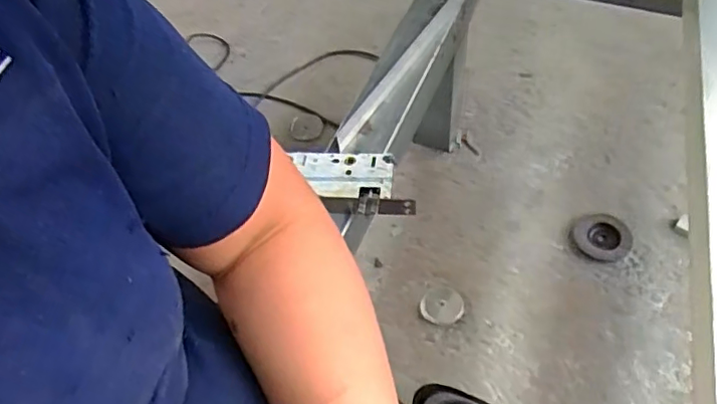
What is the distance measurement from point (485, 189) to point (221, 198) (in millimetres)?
883

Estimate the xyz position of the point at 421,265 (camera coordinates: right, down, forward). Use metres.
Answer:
(0.114, 0.116, 1.058)

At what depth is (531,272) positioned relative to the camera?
3.346 feet

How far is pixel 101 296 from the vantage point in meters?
0.24

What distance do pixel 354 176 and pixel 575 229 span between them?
513mm

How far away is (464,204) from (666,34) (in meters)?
0.64

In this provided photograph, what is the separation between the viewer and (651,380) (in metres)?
0.91

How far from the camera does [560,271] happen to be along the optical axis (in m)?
1.02

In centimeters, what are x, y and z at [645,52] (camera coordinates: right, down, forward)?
(64.6, -33.6, 130.7)

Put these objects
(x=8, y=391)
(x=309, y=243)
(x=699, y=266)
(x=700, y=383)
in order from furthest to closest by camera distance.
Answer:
1. (x=699, y=266)
2. (x=700, y=383)
3. (x=309, y=243)
4. (x=8, y=391)

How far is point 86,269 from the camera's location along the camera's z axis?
0.761 ft

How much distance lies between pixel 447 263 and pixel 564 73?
55.4 cm

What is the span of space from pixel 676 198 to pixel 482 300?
0.42 m

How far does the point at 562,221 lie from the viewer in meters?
1.07

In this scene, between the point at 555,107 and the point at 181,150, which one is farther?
the point at 555,107

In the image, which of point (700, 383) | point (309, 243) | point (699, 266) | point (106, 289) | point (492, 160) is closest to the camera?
point (106, 289)

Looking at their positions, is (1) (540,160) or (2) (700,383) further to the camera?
(1) (540,160)

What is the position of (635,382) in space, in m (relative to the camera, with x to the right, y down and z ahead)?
(0.432, 0.282, 0.907)

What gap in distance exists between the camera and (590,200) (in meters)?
1.09

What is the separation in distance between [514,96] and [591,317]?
0.52 metres

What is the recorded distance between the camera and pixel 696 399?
890 mm

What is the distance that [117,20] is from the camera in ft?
0.81
